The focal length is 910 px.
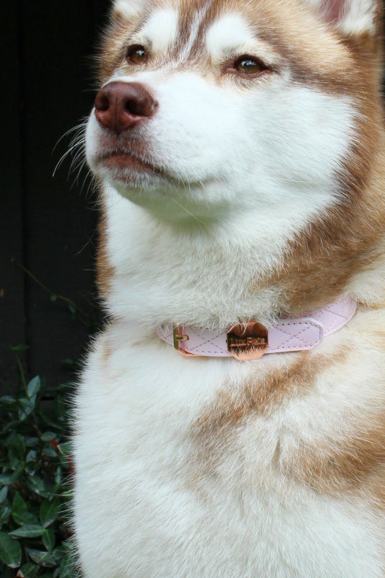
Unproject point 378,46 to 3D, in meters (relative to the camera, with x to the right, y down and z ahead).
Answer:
(0.38, -0.50, 1.86)

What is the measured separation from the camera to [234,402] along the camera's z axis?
1550 millimetres

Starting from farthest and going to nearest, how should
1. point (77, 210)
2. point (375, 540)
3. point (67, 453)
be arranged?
point (77, 210) → point (67, 453) → point (375, 540)

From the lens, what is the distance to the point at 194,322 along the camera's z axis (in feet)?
5.35

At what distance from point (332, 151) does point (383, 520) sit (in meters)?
0.66

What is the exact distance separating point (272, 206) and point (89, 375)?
50 centimetres

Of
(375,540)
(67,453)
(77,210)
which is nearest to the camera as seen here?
(375,540)

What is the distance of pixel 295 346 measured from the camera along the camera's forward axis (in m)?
1.59

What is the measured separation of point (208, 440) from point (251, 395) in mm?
105

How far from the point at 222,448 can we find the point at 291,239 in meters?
0.39

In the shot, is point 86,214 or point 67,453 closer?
point 67,453

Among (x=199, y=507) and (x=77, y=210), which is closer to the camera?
(x=199, y=507)

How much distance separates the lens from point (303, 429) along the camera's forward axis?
151 centimetres

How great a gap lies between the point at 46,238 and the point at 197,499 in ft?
7.90

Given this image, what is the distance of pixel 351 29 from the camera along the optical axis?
5.95ft

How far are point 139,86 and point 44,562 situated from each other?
6.73 ft

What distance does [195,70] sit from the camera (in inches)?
65.2

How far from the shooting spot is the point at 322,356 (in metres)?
1.59

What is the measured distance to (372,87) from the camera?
71.2 inches

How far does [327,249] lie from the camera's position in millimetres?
1634

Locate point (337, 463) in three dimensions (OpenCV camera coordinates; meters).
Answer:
(0.24, 0.29, 1.49)

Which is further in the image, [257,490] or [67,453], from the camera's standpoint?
[67,453]

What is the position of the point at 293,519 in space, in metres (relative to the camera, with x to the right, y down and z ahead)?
(0.16, 0.37, 1.46)
